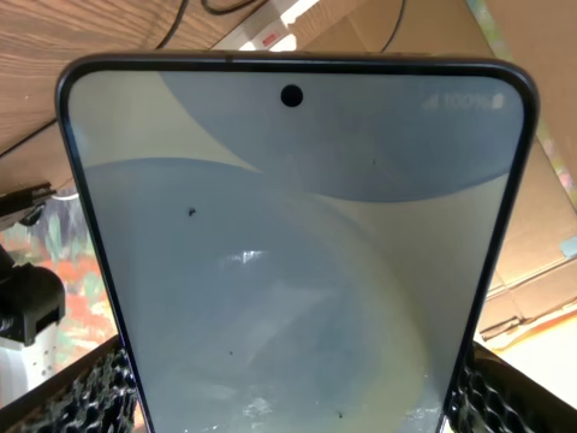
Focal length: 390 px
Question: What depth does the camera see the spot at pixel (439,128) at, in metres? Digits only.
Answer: 0.060

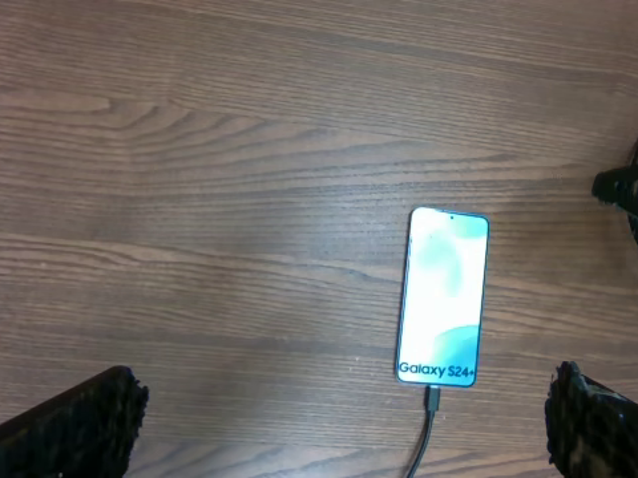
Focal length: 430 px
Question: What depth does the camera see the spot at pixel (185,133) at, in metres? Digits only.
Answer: 0.391

